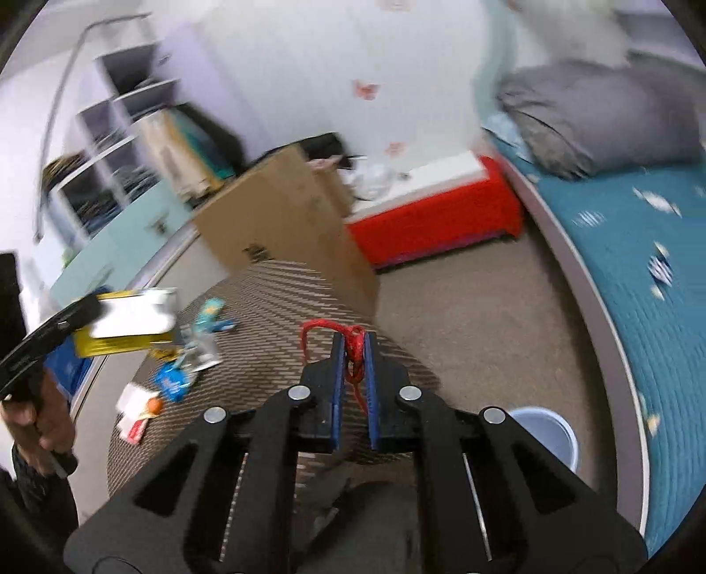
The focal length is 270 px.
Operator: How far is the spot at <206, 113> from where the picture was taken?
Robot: 118.6cm
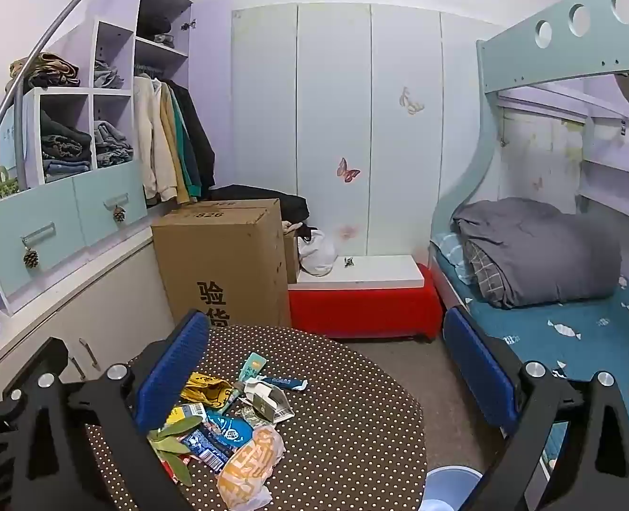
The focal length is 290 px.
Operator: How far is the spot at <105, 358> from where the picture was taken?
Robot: 71.9cm
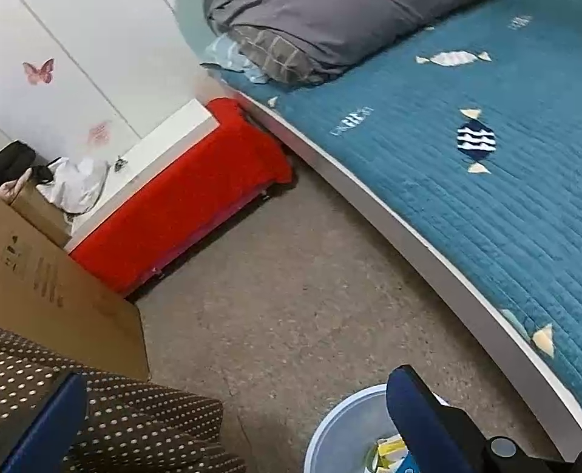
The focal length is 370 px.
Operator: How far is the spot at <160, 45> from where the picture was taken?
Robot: 121.3cm
